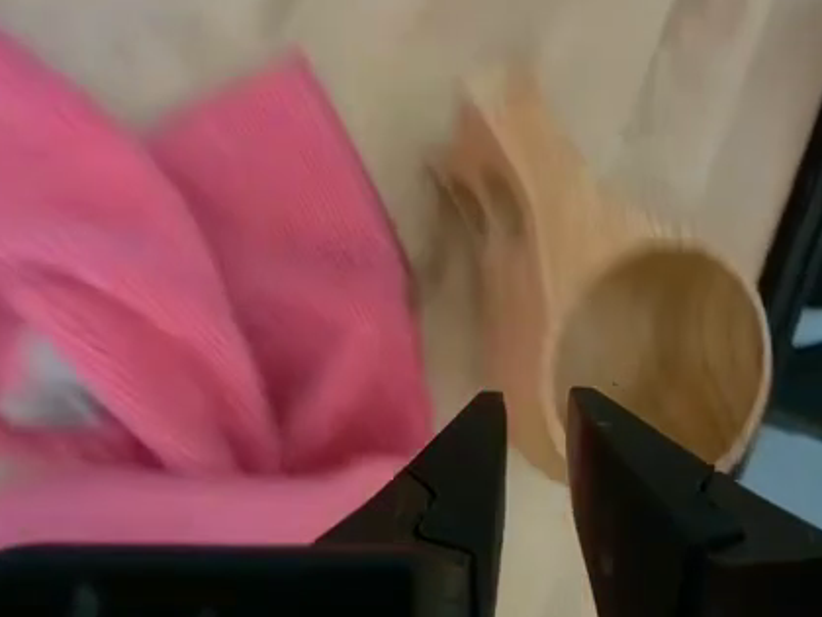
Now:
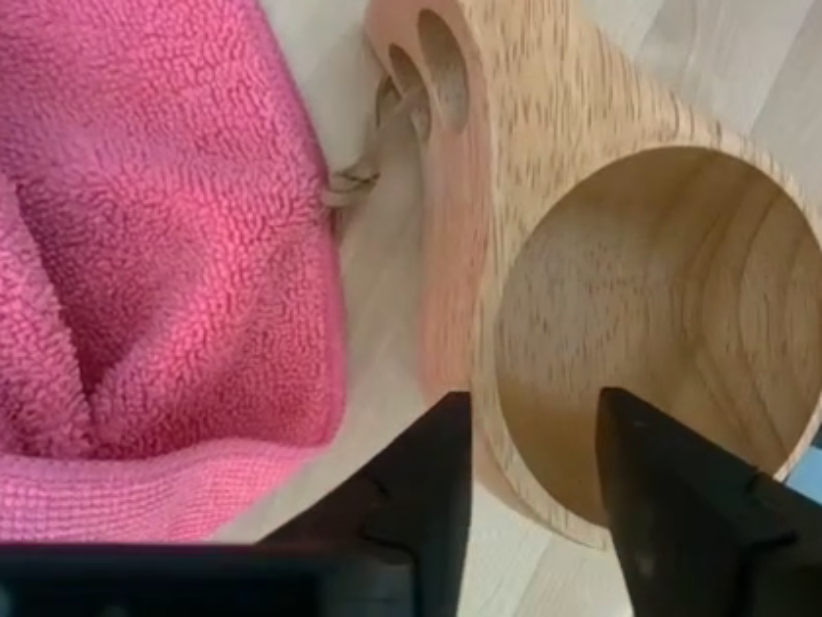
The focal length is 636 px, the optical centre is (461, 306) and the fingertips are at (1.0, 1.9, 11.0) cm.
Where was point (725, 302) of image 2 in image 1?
[692, 337]
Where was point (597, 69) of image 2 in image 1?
[600, 208]
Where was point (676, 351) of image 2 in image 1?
[662, 368]
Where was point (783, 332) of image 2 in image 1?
[732, 352]
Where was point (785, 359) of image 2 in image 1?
[735, 368]
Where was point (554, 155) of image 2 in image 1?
[580, 264]
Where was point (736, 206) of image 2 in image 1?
[693, 278]
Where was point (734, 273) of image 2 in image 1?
[697, 319]
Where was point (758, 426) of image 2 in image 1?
[722, 415]
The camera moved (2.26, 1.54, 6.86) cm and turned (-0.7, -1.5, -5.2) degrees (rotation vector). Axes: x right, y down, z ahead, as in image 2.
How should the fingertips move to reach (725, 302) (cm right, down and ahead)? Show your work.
In image 1: (692, 337)
Lens distortion: small
With the camera's turn undone = (692, 337) rotated by (0.7, 1.5, 5.2) degrees = (707, 351)
Parallax in y = 351 - 302 = 49 px
Pixels from centre = 351 - 306 = 45 px
Depth = (focal length * move down - pixels from centre * move ahead) / parallax = (636 * 1.54 - 45 * 6.86) / 49 = (979.44 - 308.7) / 49 = 670.74 / 49 = 13.7 cm
Right of the camera = (x - centre x) * depth / focal length = (725 - 461) * 13.7 / 636 = 5.7 cm
Down from the camera = (y - centre y) * depth / focal length = (302 - 306) * 13.7 / 636 = -0.1 cm
From the fingertips = (right, down, depth) - fingertips = (5.7, -0.1, 13.7) - (1.0, 1.9, 11.0) = (4.7, -2.0, 2.7) cm
Would closing now pinch that exact spot? no
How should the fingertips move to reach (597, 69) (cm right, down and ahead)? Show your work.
In image 1: (600, 208)
Lens distortion: small
With the camera's turn undone = (600, 208) rotated by (0.7, 1.5, 5.2) degrees = (627, 213)
Parallax in y = 213 - 69 = 144 px
Pixels from centre = 213 - 306 = -93 px
Depth = (focal length * move down - pixels from centre * move ahead) / parallax = (636 * 1.54 - (-93) * 6.86) / 144 = (979.44 - (-637.98)) / 144 = 1617.42 / 144 = 11.2 cm
Right of the camera = (x - centre x) * depth / focal length = (597 - 461) * 11.2 / 636 = 2.4 cm
Down from the camera = (y - centre y) * depth / focal length = (69 - 306) * 11.2 / 636 = -4.2 cm
From the fingertips = (right, down, depth) - fingertips = (2.4, -4.2, 11.2) - (1.0, 1.9, 11.0) = (1.4, -6.1, 0.2) cm
Would closing now pinch that exact spot? no
